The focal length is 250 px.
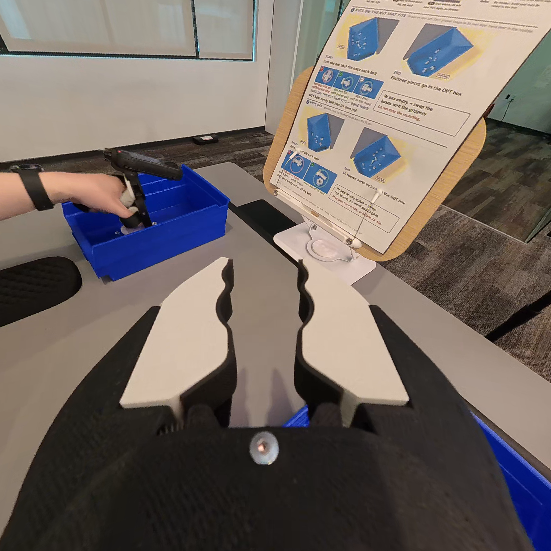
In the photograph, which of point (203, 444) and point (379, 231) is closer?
point (203, 444)

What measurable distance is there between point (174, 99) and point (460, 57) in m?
3.07

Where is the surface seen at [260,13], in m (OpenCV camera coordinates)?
(-0.166, -2.804, 2.654)

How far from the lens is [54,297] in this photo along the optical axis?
0.43m

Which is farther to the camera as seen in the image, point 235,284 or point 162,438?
point 235,284

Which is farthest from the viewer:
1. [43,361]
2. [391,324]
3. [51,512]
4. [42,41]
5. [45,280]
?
[42,41]

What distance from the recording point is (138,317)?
43.9cm

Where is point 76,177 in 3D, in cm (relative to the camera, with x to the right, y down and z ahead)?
(-32.3, -15.9, 39.2)

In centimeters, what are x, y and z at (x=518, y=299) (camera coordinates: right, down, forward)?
(155.1, 15.4, 165.5)

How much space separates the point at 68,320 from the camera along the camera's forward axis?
0.42m

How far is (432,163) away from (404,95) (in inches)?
4.30

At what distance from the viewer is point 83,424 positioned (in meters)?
0.06

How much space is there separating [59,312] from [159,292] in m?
0.17

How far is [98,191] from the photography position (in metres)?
0.41

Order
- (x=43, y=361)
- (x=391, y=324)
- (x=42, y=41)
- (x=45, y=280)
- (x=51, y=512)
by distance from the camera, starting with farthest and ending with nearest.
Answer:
(x=42, y=41), (x=45, y=280), (x=43, y=361), (x=391, y=324), (x=51, y=512)

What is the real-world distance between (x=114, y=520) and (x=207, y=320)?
53 mm

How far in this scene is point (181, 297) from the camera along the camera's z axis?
97 mm

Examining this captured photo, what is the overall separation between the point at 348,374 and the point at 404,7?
1.765 ft

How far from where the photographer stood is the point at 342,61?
1.355ft

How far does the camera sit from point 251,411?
35.9 centimetres

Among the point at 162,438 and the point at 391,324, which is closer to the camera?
the point at 162,438

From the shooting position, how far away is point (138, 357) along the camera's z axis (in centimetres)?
7.3

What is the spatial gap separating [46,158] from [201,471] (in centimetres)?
321.5
